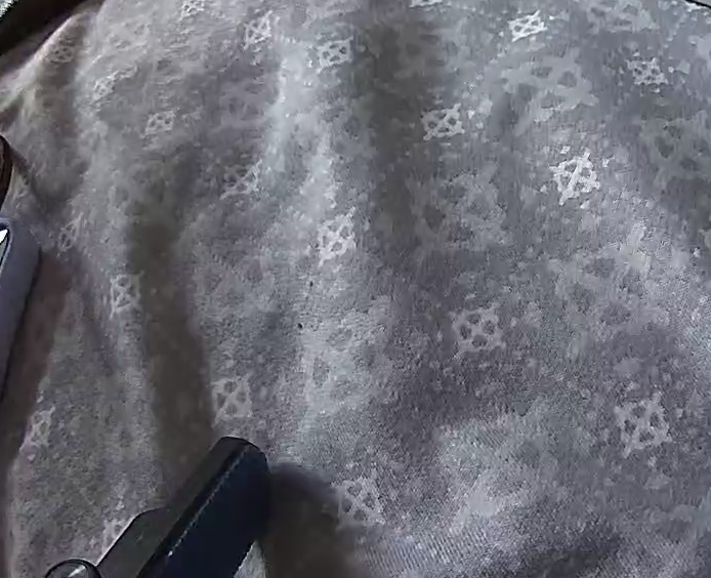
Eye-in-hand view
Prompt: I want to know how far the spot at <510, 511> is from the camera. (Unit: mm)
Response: 98 mm

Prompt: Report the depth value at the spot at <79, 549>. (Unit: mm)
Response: 117 mm

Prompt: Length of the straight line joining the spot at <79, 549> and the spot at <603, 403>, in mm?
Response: 110 mm

